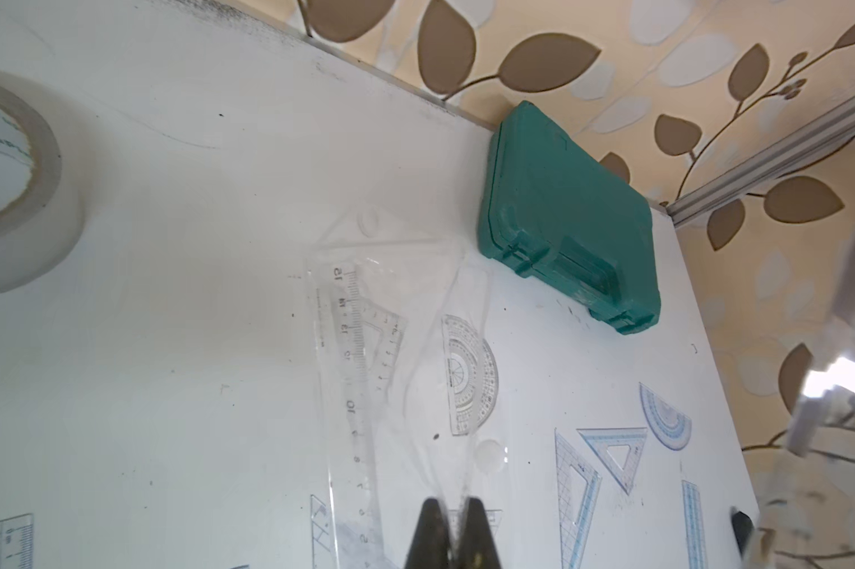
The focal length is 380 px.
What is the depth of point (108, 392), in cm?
20.8
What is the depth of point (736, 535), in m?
0.471
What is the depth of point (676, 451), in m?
0.464
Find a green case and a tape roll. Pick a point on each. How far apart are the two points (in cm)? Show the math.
Green case: at (564, 224), depth ≈ 39.8 cm
Tape roll: at (12, 158), depth ≈ 20.9 cm
Offset in the image plane ≈ 36.5 cm
Depth offset = 39.8 − 20.9 = 18.9 cm
Distance = √(offset in the image plane² + depth offset²) = √(36.5² + 18.9²) = 41.1 cm
